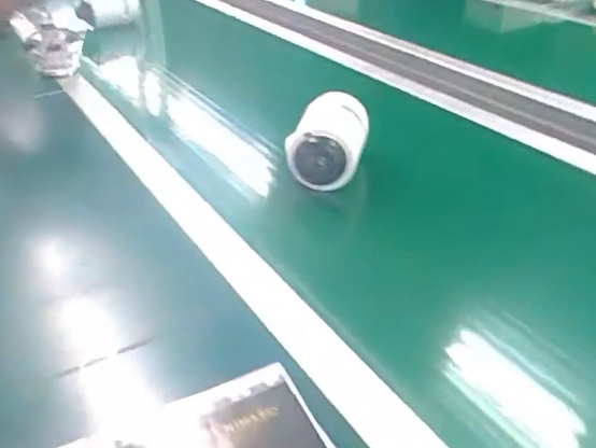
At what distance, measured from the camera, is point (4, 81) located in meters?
1.175

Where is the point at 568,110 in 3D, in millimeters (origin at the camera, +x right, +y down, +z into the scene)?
(366, -154, 842)

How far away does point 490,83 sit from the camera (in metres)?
0.898

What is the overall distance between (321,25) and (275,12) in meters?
0.259

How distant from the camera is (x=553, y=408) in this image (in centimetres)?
203.3

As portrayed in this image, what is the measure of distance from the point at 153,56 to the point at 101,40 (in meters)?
0.645

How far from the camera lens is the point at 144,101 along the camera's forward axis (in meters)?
2.128

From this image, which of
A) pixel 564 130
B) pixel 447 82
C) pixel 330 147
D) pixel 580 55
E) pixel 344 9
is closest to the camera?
pixel 330 147

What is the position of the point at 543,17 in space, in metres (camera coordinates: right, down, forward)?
(0.476, -0.399, 1.205)

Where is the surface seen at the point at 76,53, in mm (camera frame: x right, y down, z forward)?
(-376, -290, 1058)

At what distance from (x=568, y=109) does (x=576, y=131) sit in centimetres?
3.4

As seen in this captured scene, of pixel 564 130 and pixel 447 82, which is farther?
pixel 447 82

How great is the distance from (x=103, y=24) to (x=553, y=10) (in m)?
0.967

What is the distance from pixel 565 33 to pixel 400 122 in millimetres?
471

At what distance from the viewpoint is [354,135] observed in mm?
705

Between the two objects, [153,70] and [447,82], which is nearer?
[447,82]

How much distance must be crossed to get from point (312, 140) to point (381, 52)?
0.583 m

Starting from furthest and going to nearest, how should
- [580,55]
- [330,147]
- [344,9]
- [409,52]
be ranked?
[344,9]
[580,55]
[409,52]
[330,147]

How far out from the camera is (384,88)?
100.3cm

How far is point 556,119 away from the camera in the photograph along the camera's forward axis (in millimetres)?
857

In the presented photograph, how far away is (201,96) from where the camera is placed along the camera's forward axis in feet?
6.419

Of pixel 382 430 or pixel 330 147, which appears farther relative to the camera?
pixel 330 147

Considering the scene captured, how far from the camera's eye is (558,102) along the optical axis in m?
0.848
